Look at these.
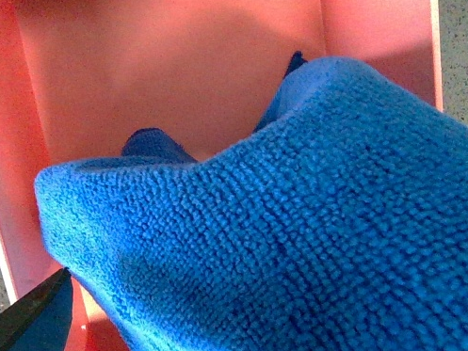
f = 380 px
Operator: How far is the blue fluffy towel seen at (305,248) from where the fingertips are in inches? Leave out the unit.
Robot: 1.5
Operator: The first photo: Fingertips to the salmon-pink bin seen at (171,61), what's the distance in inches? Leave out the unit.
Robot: 7.7
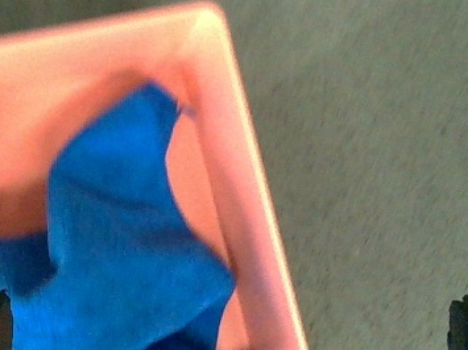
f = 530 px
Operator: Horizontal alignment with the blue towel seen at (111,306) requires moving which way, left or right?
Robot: left
